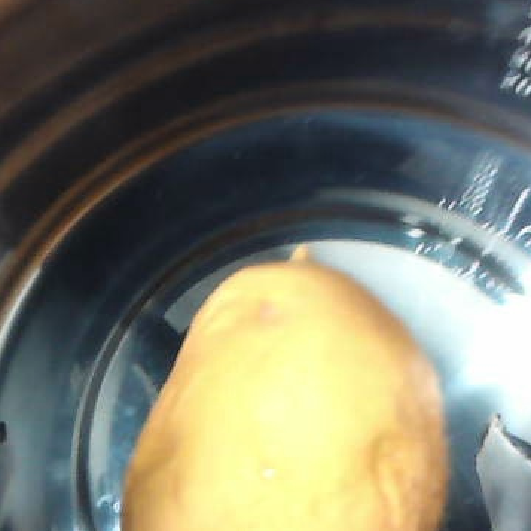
### how far r the fingers from the golden-brown potato @ 283,405
A: 4.5in
B: 1.0in
C: 2.7in
D: 1.6in
B

